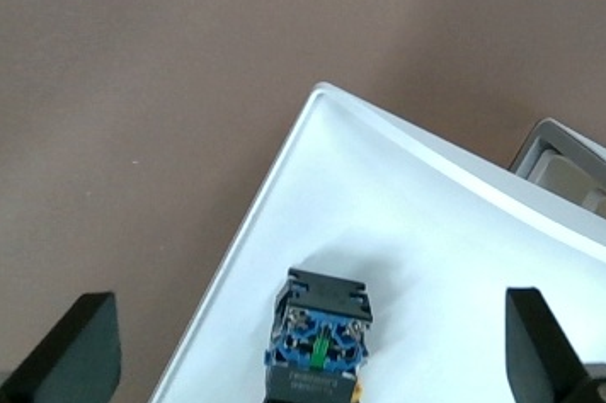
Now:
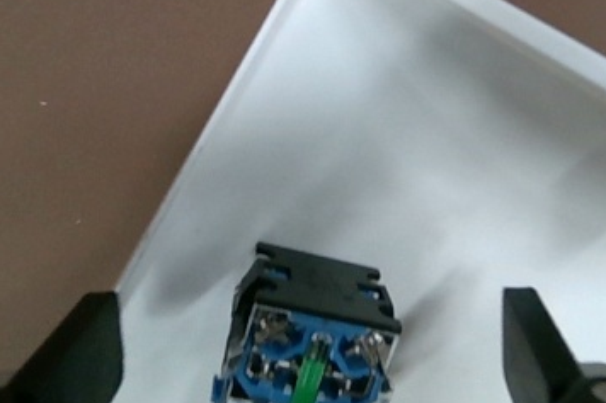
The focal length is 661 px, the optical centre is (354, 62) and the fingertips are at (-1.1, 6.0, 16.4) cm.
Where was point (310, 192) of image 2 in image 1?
[323, 237]
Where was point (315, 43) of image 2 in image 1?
[321, 151]
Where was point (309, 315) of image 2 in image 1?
[319, 312]
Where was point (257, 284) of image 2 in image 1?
[288, 294]
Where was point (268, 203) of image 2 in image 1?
[298, 243]
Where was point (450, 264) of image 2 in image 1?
[411, 279]
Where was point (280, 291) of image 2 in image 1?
[301, 298]
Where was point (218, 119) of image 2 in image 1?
[267, 196]
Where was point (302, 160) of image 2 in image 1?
[315, 219]
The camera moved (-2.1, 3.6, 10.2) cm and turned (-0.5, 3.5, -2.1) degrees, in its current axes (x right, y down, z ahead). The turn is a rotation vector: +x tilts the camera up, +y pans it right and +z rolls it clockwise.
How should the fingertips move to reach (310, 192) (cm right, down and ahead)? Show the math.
Same point in image 1: (323, 237)
Lens distortion: small, but the parallax is too slight for a reliable depth
Estimated depth ≈ 15.6 cm
Right of the camera = (x − centre x) × depth / focal length = (310 − 354) × 15.6 / 661 = -1.0 cm
Down from the camera = (y − centre y) × depth / focal length = (192 − 62) × 15.6 / 661 = 3.1 cm
Offset = (right, down, depth) − fingertips = (-1.0, 3.1, 15.6) − (-1.1, 6.0, 16.4) = (0.1, -2.9, -0.8) cm
Between the fingers? no
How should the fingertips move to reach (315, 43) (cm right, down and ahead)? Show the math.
Same point in image 1: (321, 151)
Lens distortion: small
With the camera's turn undone = (321, 151) rotated by (0.5, -3.5, 2.1) degrees = (277, 144)
Disparity in y = 144 − 43 = 101 px
Pixels from centre = 144 − 62 = 82 px
Depth = (focal length × move down − pixels from centre × move ahead) / disparity = (661 × 3.6 − 82 × 10.2) / 101 = (2379.6 − 836.4) / 101 = 1543.2 / 101 = 15.3 cm
Right of the camera = (x − centre x) × depth / focal length = (315 − 354) × 15.3 / 661 = -0.9 cm
Down from the camera = (y − centre y) × depth / focal length = (43 − 62) × 15.3 / 661 = -0.4 cm
Offset = (right, down, depth) − fingertips = (-0.9, -0.4, 15.3) − (-1.1, 6.0, 16.4) = (0.2, -6.4, -1.1) cm
Between the fingers? no
